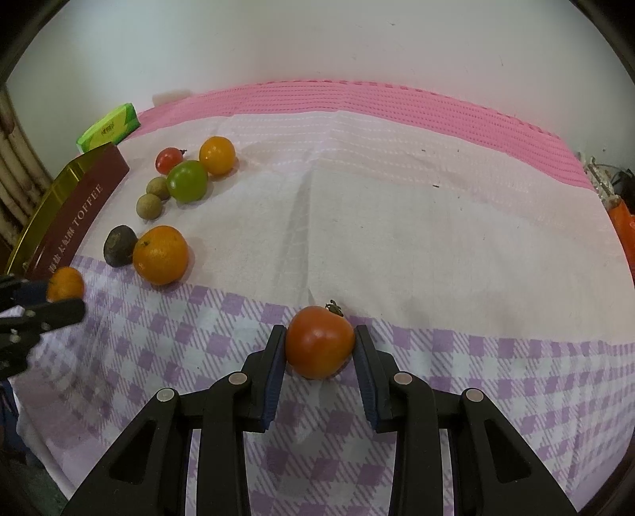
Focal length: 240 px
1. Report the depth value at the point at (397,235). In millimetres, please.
159
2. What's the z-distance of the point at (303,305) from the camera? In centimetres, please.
13.7
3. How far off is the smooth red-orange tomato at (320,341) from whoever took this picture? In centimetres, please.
10.1
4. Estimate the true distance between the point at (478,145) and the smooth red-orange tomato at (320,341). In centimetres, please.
29.9
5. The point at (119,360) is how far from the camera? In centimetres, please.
12.0
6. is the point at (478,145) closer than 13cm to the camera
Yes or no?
no
